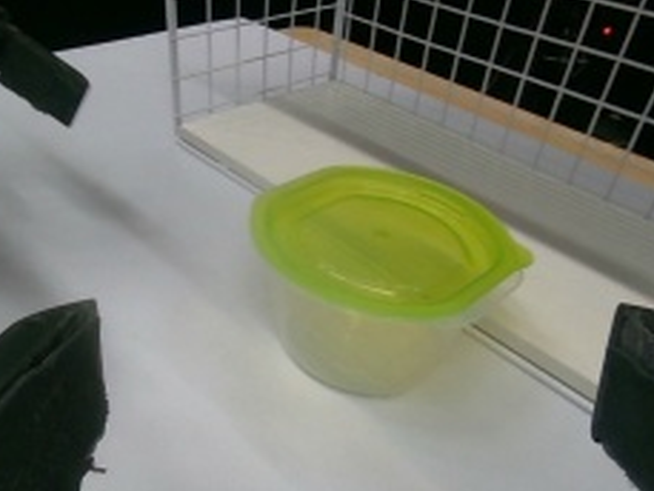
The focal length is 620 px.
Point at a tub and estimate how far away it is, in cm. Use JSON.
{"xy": [384, 272], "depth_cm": 24.4}
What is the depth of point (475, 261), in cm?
24.8
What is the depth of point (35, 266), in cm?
31.9
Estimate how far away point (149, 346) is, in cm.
28.0
